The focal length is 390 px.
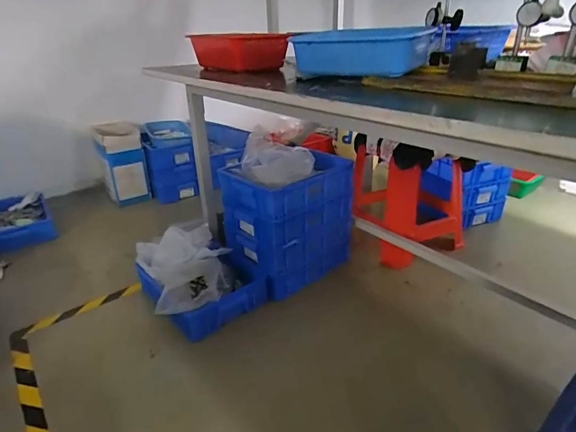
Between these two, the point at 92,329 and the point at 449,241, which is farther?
the point at 449,241

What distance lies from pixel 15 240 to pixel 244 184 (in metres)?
1.258

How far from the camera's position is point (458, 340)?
1.452 m

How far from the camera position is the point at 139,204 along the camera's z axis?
2.237 metres

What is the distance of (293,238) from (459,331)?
731 millimetres

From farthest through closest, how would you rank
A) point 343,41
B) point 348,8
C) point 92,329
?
point 348,8, point 92,329, point 343,41

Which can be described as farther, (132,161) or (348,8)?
(348,8)

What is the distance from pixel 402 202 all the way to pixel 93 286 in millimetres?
1296

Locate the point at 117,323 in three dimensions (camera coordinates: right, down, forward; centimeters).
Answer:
(-61.7, 38.9, 141.0)

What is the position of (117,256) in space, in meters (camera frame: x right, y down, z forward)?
(-0.751, 0.177, 1.711)

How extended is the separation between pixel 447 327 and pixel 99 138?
2.037 m

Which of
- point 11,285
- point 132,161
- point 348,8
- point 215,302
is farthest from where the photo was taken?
point 348,8

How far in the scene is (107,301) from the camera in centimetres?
143.5

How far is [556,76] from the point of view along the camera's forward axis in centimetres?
64.2

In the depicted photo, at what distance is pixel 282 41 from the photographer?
109.3 centimetres

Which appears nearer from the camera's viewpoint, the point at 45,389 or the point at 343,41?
the point at 343,41

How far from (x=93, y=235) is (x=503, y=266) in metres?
1.793

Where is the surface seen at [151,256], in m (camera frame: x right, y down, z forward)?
(-0.510, 0.150, 1.452)

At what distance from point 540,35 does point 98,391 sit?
1.789 m

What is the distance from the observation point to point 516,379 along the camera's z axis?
0.977 meters

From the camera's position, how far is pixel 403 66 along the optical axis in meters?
0.851

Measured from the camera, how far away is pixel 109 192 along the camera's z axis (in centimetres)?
234.7

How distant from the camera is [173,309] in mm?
1133
